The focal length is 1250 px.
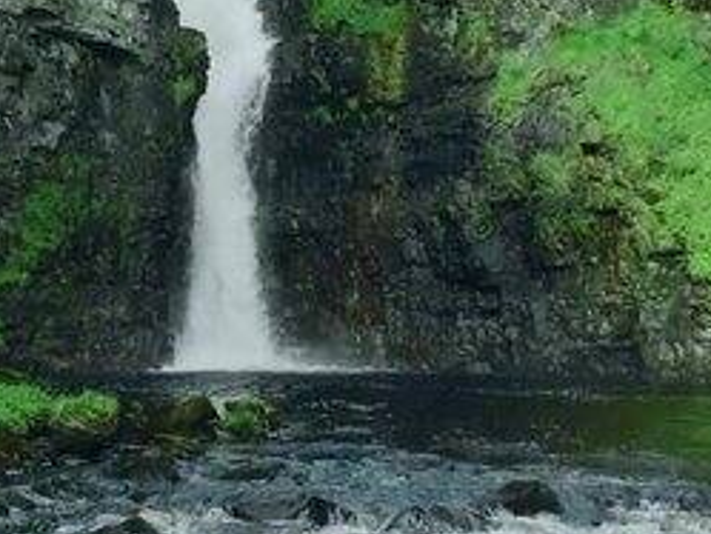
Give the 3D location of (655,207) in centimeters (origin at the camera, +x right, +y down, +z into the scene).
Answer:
(808, -158, 3602)

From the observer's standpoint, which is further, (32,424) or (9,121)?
(9,121)

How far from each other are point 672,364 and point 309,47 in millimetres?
17937

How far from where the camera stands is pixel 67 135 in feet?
122

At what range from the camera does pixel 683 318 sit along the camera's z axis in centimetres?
3482

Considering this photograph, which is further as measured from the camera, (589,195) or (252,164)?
(252,164)

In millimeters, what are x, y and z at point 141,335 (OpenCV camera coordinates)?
(-6935, 2208, 39805)

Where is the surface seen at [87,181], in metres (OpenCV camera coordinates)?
(-8.22, -2.62, 37.70)

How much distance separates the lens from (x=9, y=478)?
1858 centimetres

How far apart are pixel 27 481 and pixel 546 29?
26.9 m

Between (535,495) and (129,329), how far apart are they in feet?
78.3

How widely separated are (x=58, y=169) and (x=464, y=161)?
12671 mm

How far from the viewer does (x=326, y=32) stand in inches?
1764

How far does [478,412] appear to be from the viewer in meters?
28.6

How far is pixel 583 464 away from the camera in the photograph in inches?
843

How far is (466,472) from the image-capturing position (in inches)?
799

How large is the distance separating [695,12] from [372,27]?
34.1 ft

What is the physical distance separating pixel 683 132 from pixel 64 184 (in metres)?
17.8

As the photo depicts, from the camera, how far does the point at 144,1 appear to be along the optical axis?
1580 inches

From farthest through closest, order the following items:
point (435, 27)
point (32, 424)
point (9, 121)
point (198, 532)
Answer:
point (435, 27) > point (9, 121) > point (32, 424) > point (198, 532)

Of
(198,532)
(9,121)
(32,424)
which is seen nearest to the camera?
(198,532)

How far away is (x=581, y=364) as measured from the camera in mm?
36593

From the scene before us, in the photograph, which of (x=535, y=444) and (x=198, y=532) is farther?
(x=535, y=444)
